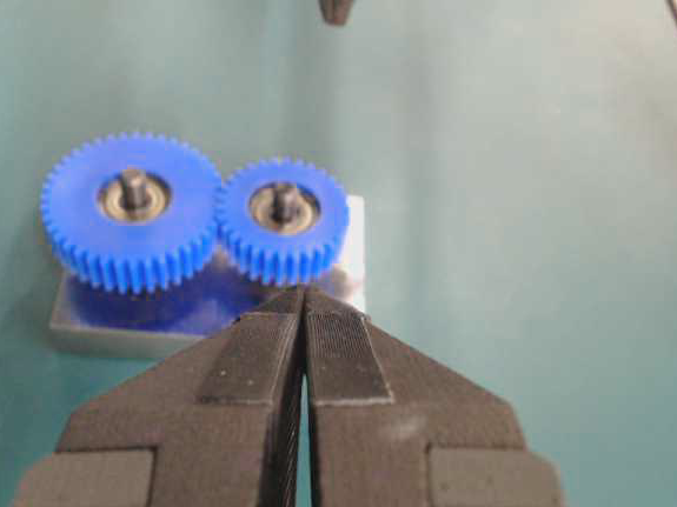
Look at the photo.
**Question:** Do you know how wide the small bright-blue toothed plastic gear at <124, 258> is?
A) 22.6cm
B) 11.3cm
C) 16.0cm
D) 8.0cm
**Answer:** D) 8.0cm

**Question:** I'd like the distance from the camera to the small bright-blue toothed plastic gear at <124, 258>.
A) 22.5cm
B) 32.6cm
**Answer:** B) 32.6cm

